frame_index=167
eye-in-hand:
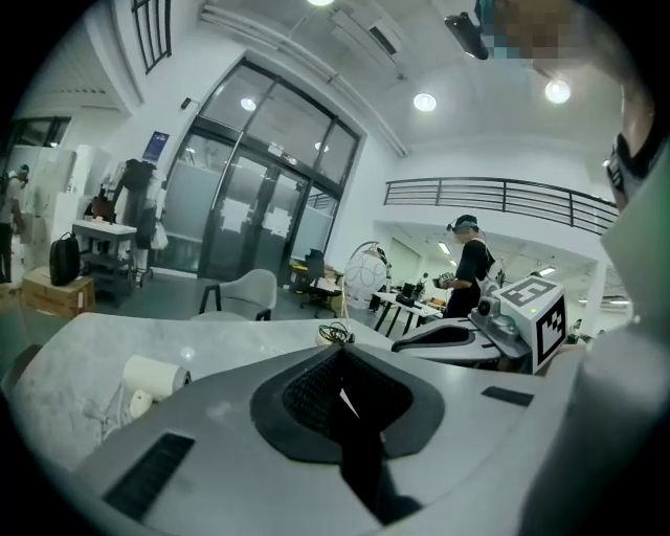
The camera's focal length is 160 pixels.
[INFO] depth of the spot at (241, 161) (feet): 7.4
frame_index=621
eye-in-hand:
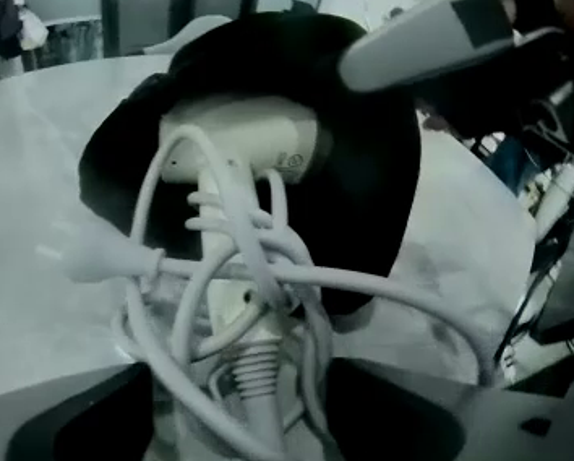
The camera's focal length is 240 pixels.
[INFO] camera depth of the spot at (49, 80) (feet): 0.8
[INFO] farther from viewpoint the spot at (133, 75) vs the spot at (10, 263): spot at (133, 75)
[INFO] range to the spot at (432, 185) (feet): 1.0
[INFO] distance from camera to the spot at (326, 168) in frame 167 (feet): 11.1
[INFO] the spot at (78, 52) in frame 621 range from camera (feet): 5.7
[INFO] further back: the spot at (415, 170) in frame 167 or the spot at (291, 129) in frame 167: spot at (415, 170) in frame 167
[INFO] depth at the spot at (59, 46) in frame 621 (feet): 5.1
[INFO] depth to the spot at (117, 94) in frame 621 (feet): 0.8
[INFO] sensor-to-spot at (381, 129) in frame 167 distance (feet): 11.0
